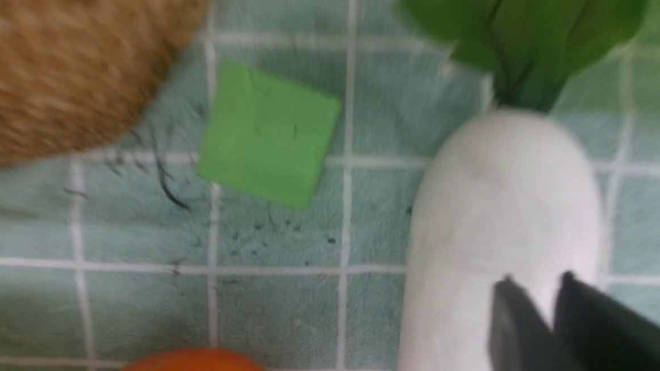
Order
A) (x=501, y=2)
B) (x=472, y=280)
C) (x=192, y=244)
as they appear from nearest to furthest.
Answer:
(x=472, y=280)
(x=501, y=2)
(x=192, y=244)

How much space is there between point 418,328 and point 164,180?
0.105 metres

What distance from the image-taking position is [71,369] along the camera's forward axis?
7.86 inches

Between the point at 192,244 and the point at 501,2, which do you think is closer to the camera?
the point at 501,2

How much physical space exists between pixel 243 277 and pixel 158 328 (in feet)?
0.126

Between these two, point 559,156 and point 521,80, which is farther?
point 521,80

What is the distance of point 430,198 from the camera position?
0.161 m

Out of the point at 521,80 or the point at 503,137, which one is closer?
the point at 503,137

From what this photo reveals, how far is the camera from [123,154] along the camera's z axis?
189 millimetres

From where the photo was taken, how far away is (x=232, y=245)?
190 millimetres

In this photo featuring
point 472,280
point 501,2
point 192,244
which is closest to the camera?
point 472,280

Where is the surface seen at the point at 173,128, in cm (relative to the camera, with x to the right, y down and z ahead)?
(-5.7, -2.1, 18.7)

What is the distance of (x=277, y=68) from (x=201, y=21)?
0.030m

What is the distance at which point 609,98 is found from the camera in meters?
0.180

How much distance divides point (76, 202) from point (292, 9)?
105 mm

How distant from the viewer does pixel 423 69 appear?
181mm

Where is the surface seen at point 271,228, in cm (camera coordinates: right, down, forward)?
(-2.2, 1.6, 18.9)

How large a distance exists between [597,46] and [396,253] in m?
0.099

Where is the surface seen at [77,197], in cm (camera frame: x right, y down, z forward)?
(-9.2, 0.5, 19.0)

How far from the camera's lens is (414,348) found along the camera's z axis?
15.3 centimetres

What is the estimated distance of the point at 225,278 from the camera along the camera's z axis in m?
0.191

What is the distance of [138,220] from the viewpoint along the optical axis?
19.0 centimetres

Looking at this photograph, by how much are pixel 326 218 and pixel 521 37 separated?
0.091 metres
